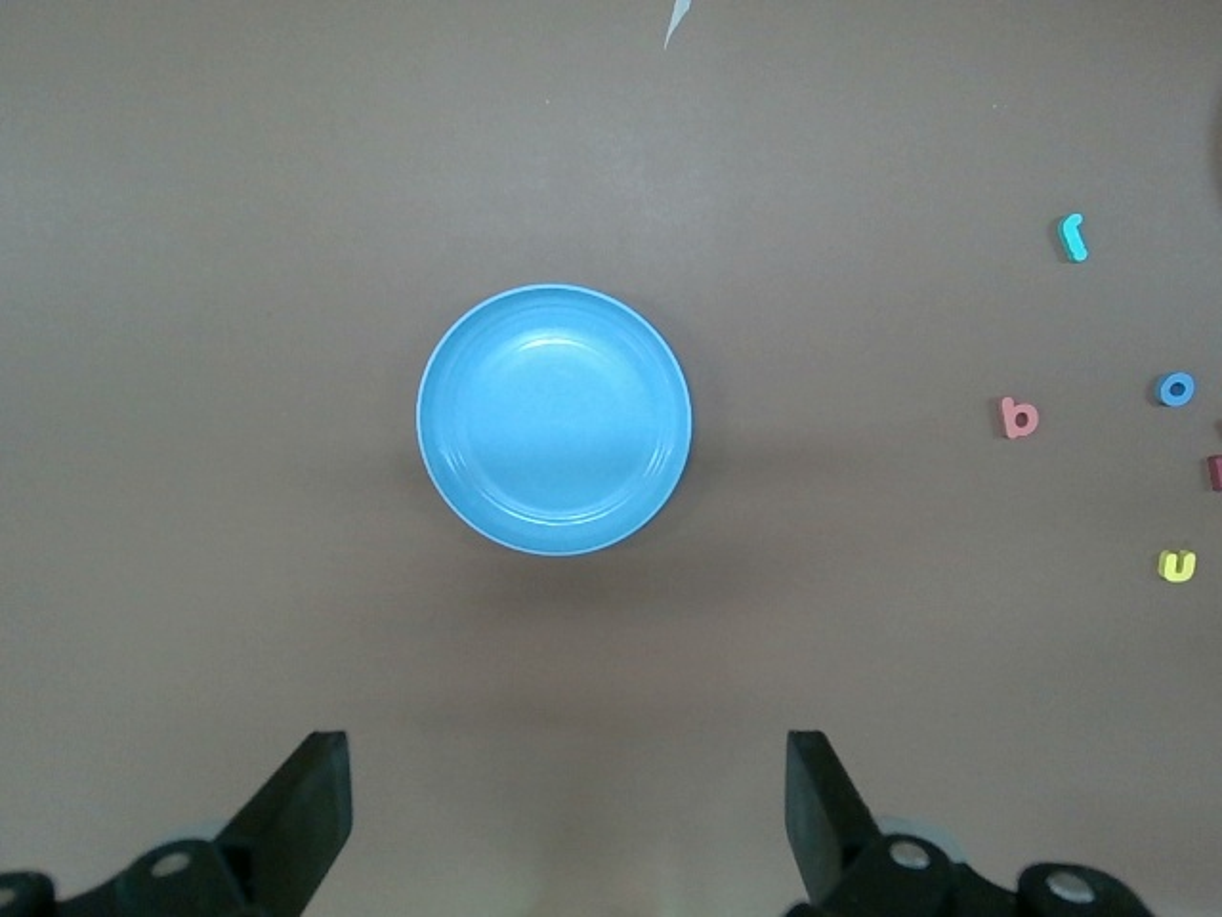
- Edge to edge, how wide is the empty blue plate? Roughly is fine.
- 20 centimetres.
